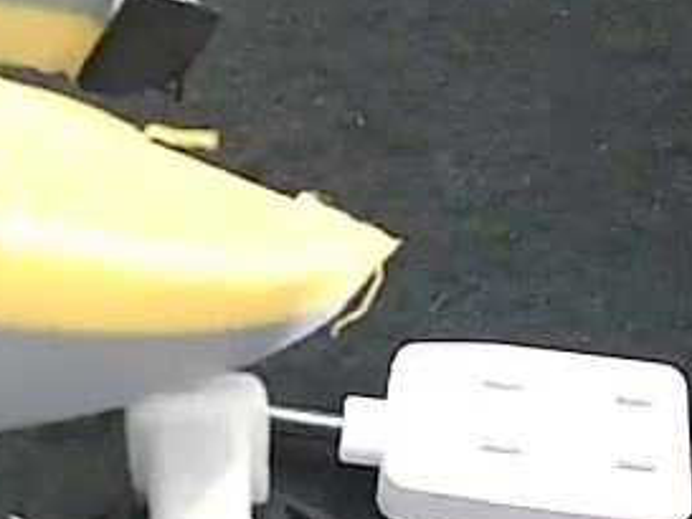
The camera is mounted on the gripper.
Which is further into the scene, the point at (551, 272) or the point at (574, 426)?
point at (551, 272)
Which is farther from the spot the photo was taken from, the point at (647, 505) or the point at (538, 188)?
point at (538, 188)
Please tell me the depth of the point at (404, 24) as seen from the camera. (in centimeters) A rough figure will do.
27
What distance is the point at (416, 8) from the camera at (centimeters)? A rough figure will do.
27
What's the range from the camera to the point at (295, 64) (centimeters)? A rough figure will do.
26
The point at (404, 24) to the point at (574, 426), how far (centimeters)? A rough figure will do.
11
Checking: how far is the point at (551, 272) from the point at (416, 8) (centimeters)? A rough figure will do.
7
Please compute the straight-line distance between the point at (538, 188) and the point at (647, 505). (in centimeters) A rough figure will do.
8
